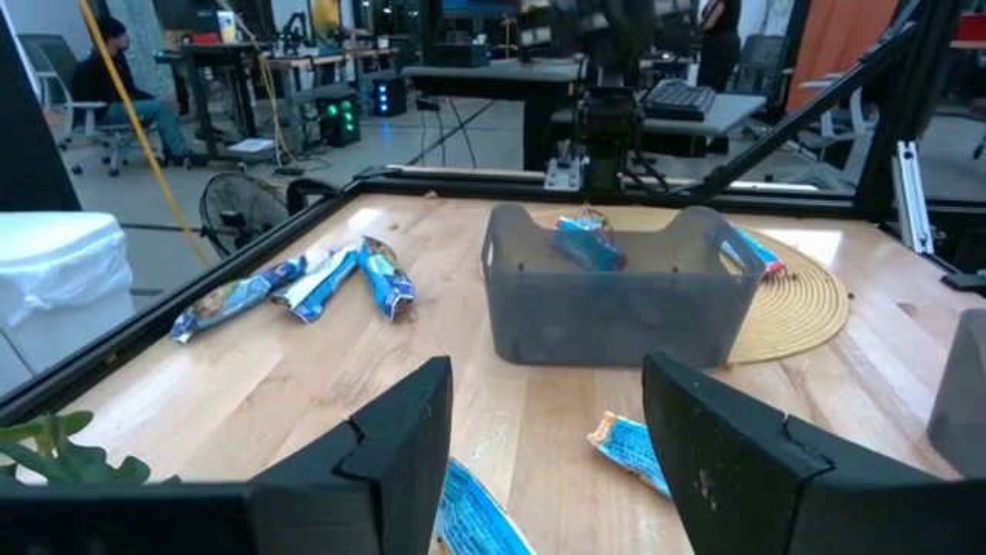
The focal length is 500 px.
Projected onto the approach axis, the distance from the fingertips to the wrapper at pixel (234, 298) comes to 30.8 cm.
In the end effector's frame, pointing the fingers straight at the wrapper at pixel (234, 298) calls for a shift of 24.2 cm left and 10.7 cm down.
